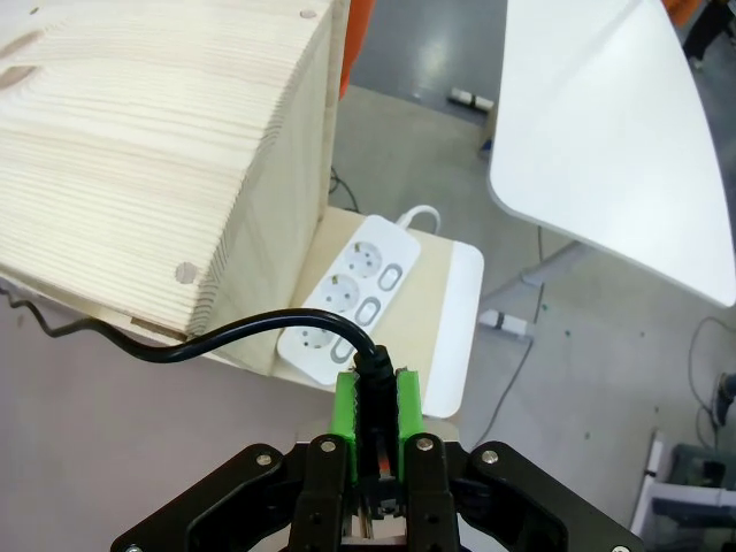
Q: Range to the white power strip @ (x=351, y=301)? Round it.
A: roughly 16 in
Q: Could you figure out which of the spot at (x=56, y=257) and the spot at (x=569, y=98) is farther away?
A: the spot at (x=569, y=98)
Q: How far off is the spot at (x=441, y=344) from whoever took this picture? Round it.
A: roughly 17 in
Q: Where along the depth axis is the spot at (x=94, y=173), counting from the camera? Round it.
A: roughly 6 in
